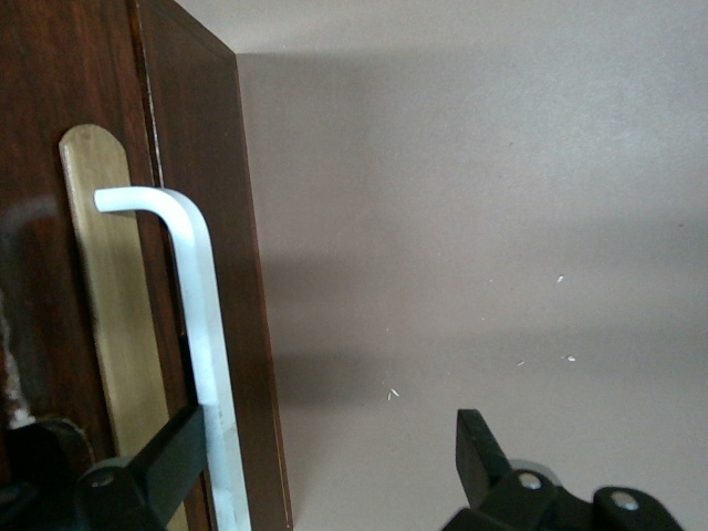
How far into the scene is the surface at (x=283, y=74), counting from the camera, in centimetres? Around 27.5 centimetres.
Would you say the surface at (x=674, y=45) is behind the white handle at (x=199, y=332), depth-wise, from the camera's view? yes
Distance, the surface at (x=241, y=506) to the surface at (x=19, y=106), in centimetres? It comes to 14.4 centimetres.
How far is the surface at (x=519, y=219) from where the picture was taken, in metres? The camera is 0.273 metres from the surface at (x=519, y=219).
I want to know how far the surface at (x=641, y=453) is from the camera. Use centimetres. It's 28.8 centimetres away.
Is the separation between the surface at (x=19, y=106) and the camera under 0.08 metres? no
